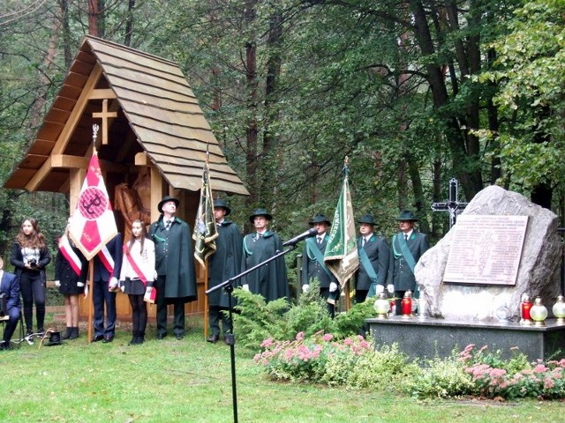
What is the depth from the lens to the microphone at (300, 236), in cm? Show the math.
Edge pixels: (282, 246), (317, 229)
True span parallel to the image plane ≈ 32.6 cm
Apparent span = √((317 − 282)² + (246 − 229)²) = 39 px
Focal length ≈ 910 px
Distance = focal length × true span / apparent span = 910 × 32.6 / 39 = 760.7 cm
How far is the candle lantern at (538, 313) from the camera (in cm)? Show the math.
Edge pixels: (538, 296), (538, 325)
True span parallel to the image plane ≈ 31.3 cm
Apparent span = 325 − 296 = 29 px
Distance = focal length × true span / apparent span = 910 × 31.3 / 29 = 982.2 cm
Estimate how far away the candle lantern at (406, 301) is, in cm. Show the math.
Edge pixels: (407, 290), (407, 316)
True span parallel to the image plane ≈ 31.6 cm
Apparent span = 316 − 290 = 26 px
Distance = focal length × true span / apparent span = 910 × 31.6 / 26 = 1106.0 cm
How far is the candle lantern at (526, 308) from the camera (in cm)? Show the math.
Edge pixels: (526, 293), (524, 324)
True span parallel to the image plane ≈ 35.4 cm
Apparent span = √((526 − 524)² + (324 − 293)²) = 31 px
Distance = focal length × true span / apparent span = 910 × 35.4 / 31 = 1039.2 cm
